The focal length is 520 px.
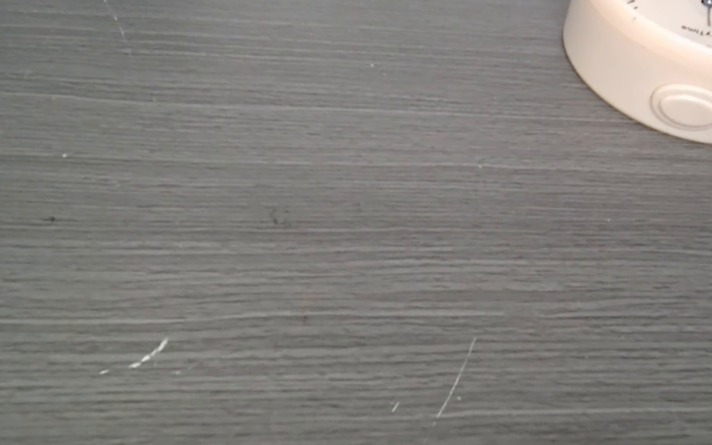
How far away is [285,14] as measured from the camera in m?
0.277

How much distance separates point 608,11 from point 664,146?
0.059 m

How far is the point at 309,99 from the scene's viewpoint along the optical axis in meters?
0.235

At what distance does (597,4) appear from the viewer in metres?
0.213

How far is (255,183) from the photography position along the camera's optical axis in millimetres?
204

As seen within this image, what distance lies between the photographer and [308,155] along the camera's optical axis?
213mm

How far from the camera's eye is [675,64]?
0.635 ft

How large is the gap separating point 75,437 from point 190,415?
29mm

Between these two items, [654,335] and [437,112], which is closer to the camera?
[654,335]

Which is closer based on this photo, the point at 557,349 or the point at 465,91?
the point at 557,349

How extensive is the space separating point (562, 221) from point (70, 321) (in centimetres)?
16.6

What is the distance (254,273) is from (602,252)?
12.3 cm

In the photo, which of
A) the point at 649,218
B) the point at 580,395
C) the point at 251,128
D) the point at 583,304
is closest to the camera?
the point at 580,395

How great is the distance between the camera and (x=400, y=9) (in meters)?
0.281

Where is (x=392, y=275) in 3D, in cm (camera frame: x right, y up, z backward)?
(1.3, -1.7, -17.6)

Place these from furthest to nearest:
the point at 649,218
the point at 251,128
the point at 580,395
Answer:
1. the point at 251,128
2. the point at 649,218
3. the point at 580,395

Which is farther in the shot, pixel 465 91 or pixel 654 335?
pixel 465 91

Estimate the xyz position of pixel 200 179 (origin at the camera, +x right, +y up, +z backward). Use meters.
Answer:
(-0.055, 0.014, -0.206)

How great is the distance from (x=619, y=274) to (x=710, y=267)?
0.037m

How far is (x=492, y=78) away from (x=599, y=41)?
50 millimetres

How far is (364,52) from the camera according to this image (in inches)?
10.10

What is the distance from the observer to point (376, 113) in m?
0.229

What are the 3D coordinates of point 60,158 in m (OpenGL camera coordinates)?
(-0.105, 0.021, -0.215)
